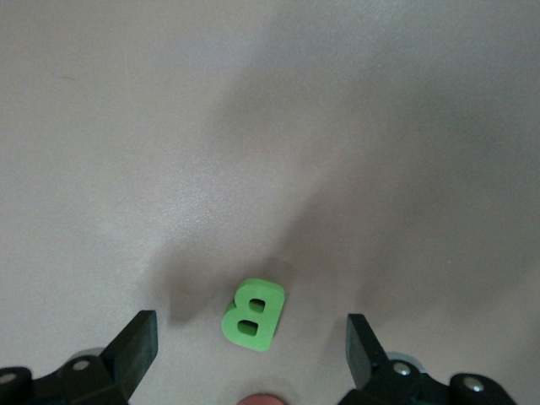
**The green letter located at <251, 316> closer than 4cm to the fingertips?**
yes

